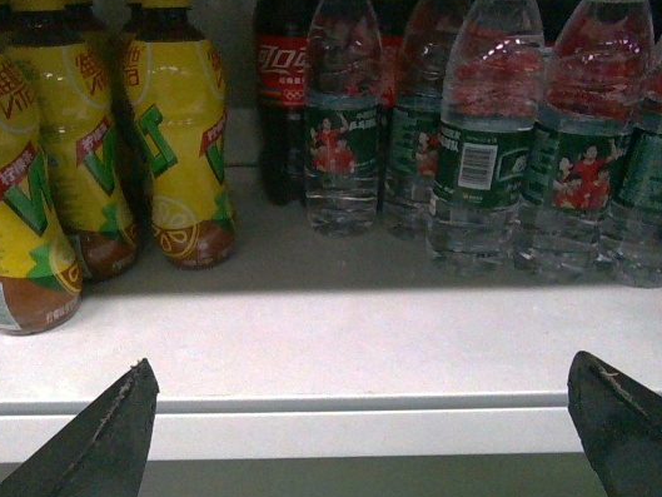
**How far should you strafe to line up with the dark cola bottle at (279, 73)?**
Left 0.037m

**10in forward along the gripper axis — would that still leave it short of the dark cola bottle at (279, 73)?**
Yes

